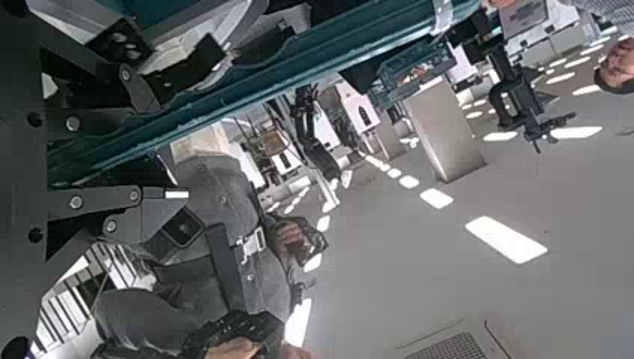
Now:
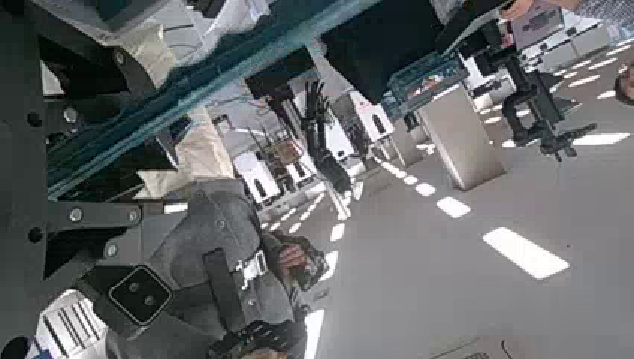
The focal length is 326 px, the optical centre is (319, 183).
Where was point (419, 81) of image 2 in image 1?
[408, 69]
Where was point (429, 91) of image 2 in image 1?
[418, 80]
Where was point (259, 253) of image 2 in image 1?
[258, 230]
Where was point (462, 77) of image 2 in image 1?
[451, 65]
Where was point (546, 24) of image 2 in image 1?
[531, 15]
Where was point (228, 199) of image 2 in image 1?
[227, 175]
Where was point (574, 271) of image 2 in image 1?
[553, 255]
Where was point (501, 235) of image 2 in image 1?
[483, 223]
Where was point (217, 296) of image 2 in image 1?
[218, 271]
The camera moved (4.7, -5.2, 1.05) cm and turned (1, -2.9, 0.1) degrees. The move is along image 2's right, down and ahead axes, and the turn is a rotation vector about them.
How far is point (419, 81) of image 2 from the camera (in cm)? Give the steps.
Same point in image 1: (408, 69)
Lens distortion: small
With the camera's turn undone = (408, 69) rotated by (-1, 2.9, -0.1) degrees = (425, 73)
Parallax in y = 73 - 81 = -8 px, too small to triangulate
Estimated depth ≈ 212.6 cm
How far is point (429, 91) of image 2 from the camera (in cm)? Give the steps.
Same point in image 1: (418, 80)
Lens distortion: small
With the camera's turn undone = (418, 80) rotated by (-1, 2.9, -0.1) degrees = (436, 84)
Parallax in x = 436 - 429 = 7 px, too small to triangulate
Estimated depth ≈ 225.2 cm
